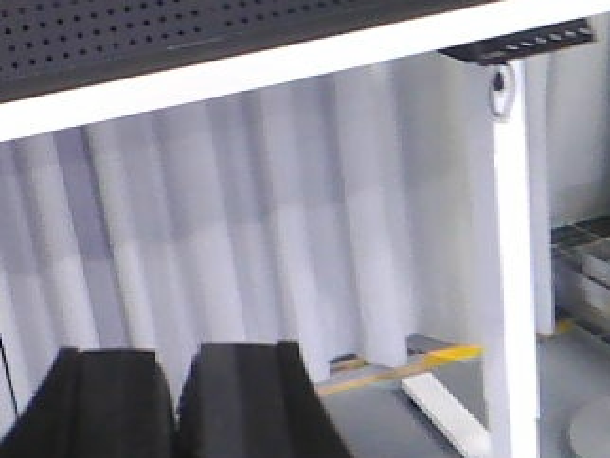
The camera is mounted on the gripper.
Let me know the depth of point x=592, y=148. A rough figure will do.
2.07 m.
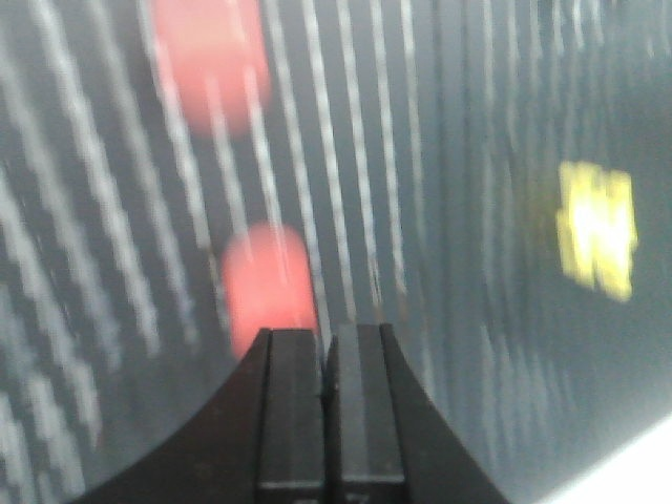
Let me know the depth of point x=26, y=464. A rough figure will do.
0.21 m.
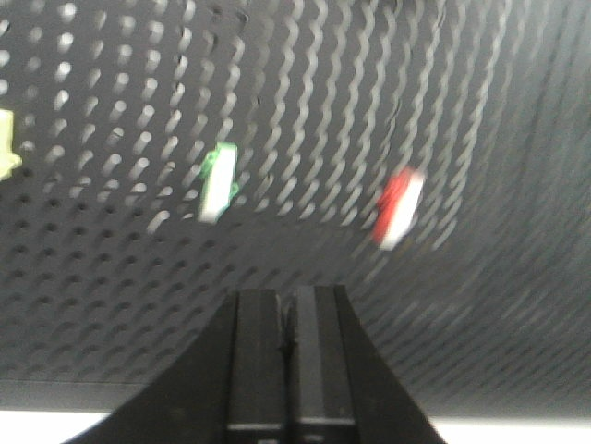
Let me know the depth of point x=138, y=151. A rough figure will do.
0.28 m.
